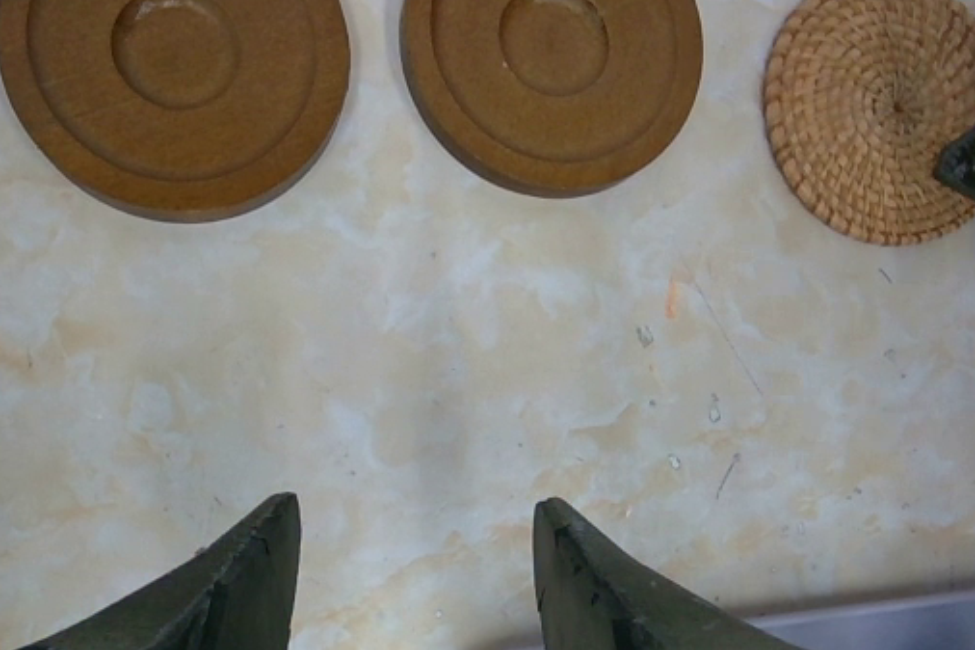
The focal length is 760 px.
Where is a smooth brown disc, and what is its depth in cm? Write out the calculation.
Position in the image: (178, 81)
Endpoints: (6, 88), (345, 88)
Span in pixels = 345 - 6 = 339 px
Actual span ≈ 10.5 cm
Distance = focal length · actual span / span in pixels = 760 · 10.5 / 339 = 23.5 cm
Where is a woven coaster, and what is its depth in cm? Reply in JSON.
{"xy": [885, 70], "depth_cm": 28.9}
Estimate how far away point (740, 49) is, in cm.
28.4
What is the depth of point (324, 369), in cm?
25.5
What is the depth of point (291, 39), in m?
0.25
